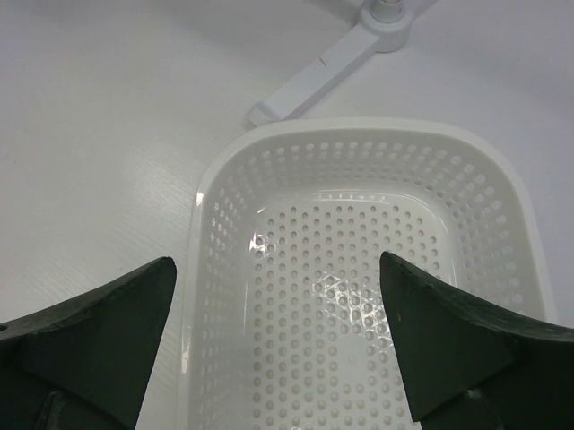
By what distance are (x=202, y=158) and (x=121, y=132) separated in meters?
0.089

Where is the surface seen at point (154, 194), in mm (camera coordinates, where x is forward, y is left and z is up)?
(339, 129, 22)

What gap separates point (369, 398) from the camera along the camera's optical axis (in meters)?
0.288

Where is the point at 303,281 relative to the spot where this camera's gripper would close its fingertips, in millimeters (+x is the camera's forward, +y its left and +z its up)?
(164, -18, -37)

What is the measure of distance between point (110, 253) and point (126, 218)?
0.035 m

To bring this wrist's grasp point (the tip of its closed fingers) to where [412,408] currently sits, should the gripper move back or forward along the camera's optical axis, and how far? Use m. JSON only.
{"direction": "back", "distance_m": 0.038}

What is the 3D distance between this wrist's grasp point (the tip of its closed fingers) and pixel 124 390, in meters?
0.071

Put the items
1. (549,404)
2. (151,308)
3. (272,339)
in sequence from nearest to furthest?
(549,404) → (151,308) → (272,339)

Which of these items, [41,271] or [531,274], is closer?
[531,274]

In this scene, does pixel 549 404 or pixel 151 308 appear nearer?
pixel 549 404

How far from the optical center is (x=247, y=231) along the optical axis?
12.60 inches

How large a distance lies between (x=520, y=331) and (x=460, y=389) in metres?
0.022

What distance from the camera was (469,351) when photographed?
0.246 feet

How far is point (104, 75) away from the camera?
0.374 m

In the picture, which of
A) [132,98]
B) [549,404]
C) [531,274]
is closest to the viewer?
[549,404]

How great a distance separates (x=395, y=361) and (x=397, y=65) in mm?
297

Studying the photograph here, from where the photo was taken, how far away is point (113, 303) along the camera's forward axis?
97 mm

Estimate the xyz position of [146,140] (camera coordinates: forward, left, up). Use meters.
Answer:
(0.355, 0.143, 0.078)

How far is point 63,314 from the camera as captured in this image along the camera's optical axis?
0.278ft

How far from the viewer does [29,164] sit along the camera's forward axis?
34.8 cm

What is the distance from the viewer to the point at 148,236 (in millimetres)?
329

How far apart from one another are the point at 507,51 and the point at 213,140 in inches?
13.11

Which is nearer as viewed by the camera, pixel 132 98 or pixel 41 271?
pixel 41 271

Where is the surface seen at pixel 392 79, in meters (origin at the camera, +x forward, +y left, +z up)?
(0.373, -0.109, 0.147)

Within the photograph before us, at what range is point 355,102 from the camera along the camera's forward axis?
366mm

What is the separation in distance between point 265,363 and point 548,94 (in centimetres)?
39.4

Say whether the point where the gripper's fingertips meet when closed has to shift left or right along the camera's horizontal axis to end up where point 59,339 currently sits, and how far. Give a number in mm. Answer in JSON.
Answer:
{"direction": "left", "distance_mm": 44}
